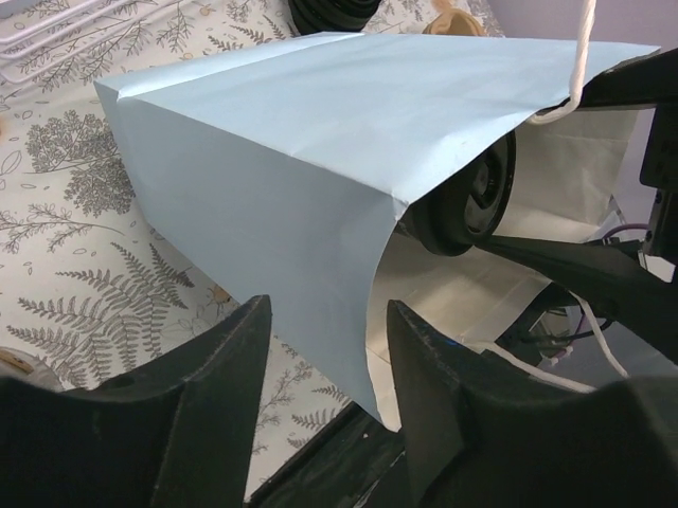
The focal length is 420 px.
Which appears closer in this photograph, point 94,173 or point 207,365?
point 207,365

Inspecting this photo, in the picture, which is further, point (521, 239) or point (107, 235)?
point (107, 235)

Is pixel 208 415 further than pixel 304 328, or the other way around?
pixel 304 328

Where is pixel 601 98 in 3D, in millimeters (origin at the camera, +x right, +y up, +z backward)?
(115, 67, -174)

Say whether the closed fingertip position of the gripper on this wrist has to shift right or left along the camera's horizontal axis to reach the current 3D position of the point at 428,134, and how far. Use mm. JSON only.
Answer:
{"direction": "right", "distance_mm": 33}

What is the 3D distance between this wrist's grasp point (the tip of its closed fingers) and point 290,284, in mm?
29

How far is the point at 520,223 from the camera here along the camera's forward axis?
11.26 inches

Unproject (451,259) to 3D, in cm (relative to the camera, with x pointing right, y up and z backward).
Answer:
(7.6, -0.1, -26.1)

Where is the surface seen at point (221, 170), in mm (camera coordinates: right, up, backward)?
(-48, 38, -182)

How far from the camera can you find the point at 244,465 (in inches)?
4.28

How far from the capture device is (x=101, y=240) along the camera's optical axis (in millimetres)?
321

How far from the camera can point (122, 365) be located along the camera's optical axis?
12.28 inches

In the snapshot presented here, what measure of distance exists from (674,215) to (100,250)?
14.45 inches

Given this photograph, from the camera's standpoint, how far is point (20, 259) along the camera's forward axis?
0.29 metres

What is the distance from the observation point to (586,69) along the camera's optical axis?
177 mm

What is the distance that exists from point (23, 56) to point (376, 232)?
35.2cm

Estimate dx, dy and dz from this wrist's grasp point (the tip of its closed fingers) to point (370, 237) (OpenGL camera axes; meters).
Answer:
(0.013, 0.024, 0.025)

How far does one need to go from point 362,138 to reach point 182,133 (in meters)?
0.10

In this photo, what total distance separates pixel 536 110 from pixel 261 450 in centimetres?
32.5

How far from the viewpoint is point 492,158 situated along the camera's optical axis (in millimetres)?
226

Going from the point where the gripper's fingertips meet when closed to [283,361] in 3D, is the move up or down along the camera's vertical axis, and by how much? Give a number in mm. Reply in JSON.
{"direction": "down", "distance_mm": 75}

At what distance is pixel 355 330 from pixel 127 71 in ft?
1.10

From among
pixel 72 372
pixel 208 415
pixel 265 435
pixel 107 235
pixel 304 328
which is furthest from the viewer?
pixel 265 435

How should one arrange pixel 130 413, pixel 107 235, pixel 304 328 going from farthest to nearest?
pixel 107 235 > pixel 304 328 > pixel 130 413

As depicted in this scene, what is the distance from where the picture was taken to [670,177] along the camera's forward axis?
0.19m

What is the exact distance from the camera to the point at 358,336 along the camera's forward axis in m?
0.15
